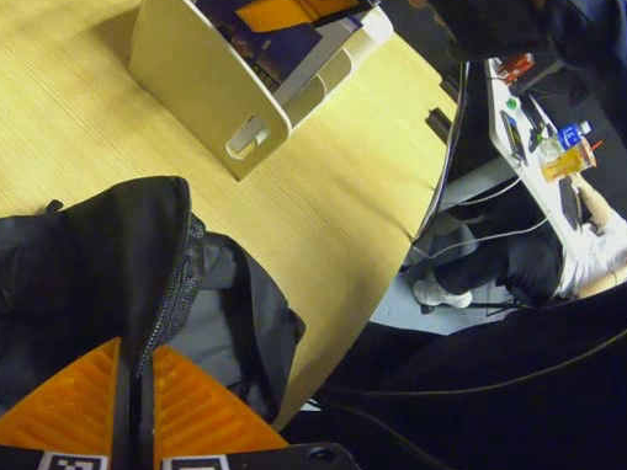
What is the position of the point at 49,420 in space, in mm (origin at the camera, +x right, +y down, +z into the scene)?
(-59, 57, 75)

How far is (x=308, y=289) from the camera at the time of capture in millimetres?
505

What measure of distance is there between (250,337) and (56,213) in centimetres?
25.0

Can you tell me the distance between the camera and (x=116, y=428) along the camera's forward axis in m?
0.08

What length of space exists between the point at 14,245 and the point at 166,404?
28.5cm

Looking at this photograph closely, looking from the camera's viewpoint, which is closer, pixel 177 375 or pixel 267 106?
pixel 177 375

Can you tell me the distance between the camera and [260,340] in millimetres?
395

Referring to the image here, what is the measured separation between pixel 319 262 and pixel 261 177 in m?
0.15

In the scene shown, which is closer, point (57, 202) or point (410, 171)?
point (57, 202)

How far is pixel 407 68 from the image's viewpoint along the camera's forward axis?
81.6cm

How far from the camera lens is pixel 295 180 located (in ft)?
1.75

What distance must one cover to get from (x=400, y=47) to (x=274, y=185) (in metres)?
0.60

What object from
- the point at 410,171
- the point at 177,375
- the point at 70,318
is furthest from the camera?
the point at 410,171

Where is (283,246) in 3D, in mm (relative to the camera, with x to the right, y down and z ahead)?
(-37, 16, 496)

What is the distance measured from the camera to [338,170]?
1.923ft

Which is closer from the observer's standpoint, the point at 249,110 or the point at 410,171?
the point at 249,110

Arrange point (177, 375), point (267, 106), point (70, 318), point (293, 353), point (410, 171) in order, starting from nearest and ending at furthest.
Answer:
1. point (177, 375)
2. point (70, 318)
3. point (267, 106)
4. point (293, 353)
5. point (410, 171)

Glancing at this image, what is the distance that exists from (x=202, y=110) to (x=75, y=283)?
0.26 m

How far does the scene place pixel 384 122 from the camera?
2.276 ft

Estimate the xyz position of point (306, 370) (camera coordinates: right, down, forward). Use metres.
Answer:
(0.005, 0.191, 0.480)

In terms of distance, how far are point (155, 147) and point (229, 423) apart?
40.8 cm

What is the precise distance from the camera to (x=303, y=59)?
0.34 meters

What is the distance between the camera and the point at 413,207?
67.5 centimetres
